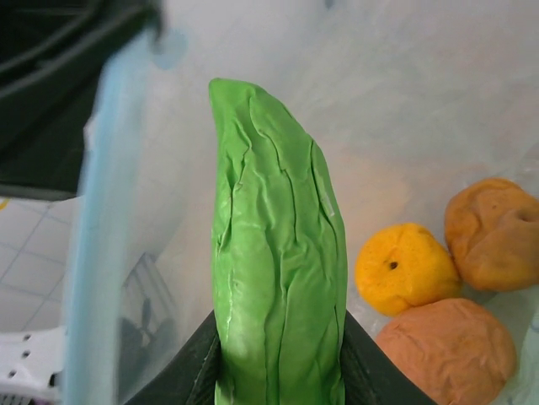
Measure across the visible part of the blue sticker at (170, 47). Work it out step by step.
Actual span ≈ 7.5 cm
Edge pixels: (158, 66), (180, 33)
Apparent span = √((180 - 158)² + (66 - 33)²) = 40 px
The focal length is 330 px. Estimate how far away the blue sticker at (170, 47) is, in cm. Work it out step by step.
Depth = focal length × actual span / apparent span = 330 × 7.5 / 40 = 61.9 cm
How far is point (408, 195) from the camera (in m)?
0.347
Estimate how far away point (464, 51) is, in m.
0.391
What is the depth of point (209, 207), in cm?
61.2
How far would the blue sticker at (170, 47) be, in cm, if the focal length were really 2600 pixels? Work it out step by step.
Depth = focal length × actual span / apparent span = 2600 × 7.5 / 40 = 487.5 cm
